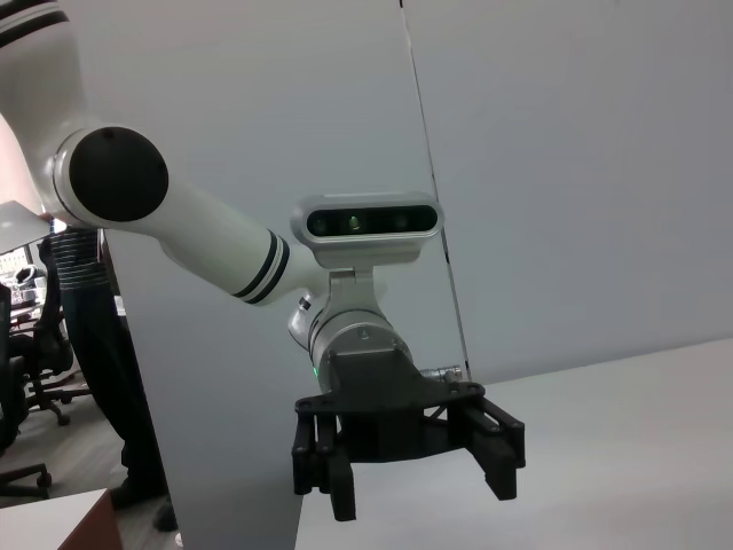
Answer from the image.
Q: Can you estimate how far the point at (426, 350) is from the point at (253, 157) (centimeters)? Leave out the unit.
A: 32.7
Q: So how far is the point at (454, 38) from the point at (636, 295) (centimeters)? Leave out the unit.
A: 39.2
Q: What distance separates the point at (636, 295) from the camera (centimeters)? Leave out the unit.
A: 88.6
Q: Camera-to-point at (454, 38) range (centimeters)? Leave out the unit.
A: 82.9
